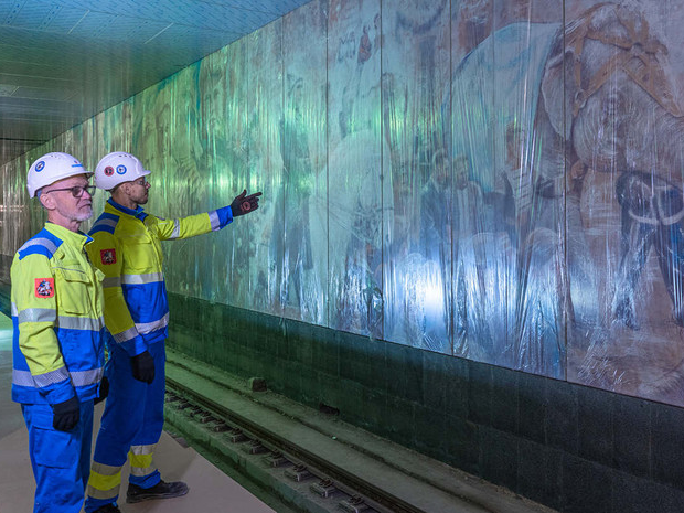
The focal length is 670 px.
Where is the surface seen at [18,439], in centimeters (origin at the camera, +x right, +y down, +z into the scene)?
(-260, 147, 546)

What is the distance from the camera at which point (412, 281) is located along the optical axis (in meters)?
5.68

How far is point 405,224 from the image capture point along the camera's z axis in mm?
5740

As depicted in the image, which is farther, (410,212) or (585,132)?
(410,212)

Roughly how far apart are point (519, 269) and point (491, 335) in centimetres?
58

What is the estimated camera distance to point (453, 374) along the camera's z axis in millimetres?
5374

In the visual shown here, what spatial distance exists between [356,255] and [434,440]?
6.17ft

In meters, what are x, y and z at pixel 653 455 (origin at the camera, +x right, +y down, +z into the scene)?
(1.83, 1.17, 3.87)

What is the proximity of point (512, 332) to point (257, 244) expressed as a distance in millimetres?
4298

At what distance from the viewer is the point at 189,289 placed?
34.4 ft

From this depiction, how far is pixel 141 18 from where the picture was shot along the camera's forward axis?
24.5ft

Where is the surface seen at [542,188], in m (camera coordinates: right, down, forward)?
(1.34, -0.46, 4.44)

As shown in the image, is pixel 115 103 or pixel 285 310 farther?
pixel 115 103

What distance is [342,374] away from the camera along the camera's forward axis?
6788mm

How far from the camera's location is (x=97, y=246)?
13.4 ft

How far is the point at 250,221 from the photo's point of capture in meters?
8.44

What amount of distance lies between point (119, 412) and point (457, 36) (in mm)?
3581

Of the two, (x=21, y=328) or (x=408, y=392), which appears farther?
(x=408, y=392)

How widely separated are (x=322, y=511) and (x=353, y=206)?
279 cm

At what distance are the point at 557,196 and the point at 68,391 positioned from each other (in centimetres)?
310

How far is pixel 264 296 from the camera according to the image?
8226 millimetres

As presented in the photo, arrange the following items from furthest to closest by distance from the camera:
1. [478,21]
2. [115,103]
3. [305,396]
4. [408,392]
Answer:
1. [115,103]
2. [305,396]
3. [408,392]
4. [478,21]

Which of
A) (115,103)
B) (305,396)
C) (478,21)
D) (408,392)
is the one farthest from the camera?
(115,103)
